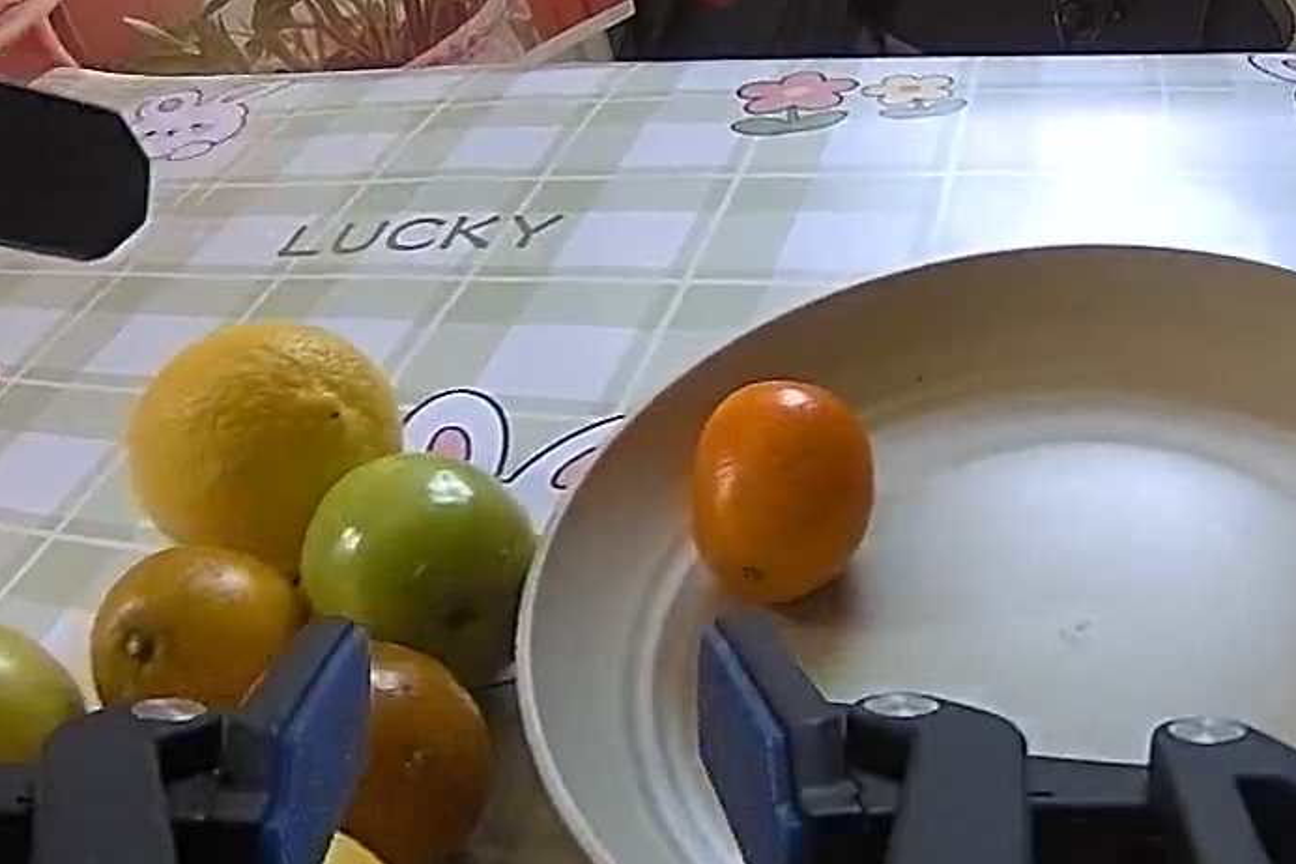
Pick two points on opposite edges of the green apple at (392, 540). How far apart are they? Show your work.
Real size ≈ 4.0 cm
Opposite edges: (318, 505), (520, 601)
Size in pixels = √((520 - 318)² + (601 - 505)²) = 224 px
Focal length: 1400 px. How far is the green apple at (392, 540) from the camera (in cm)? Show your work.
Distance = focal length × real size / size in pixels = 1400 × 4.0 / 224 = 25.0 cm
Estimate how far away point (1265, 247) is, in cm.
31.5
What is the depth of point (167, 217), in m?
0.473
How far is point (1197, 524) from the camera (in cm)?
23.9
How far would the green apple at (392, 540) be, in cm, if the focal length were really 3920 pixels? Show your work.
Distance = focal length × real size / size in pixels = 3920 × 4.0 / 224 = 70.0 cm
